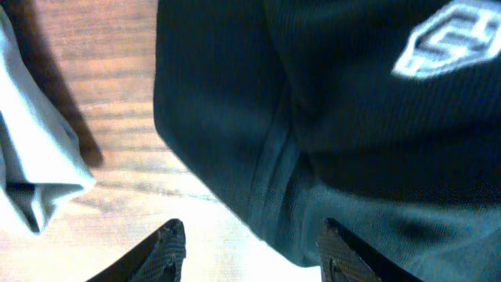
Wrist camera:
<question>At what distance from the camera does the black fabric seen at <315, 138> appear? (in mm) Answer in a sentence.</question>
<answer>The black fabric seen at <315, 138> lies at roughly 131 millimetres from the camera.</answer>
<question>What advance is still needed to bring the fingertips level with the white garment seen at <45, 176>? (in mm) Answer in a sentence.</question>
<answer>Measured along the approach axis, the fingertips are short of the white garment by 36 millimetres.</answer>
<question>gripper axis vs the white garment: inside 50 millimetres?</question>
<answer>no</answer>
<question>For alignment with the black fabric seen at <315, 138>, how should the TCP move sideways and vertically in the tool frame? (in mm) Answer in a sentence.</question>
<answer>Centering the claw on the black fabric seen at <315, 138> means moving it 34 millimetres right and 16 millimetres up.</answer>
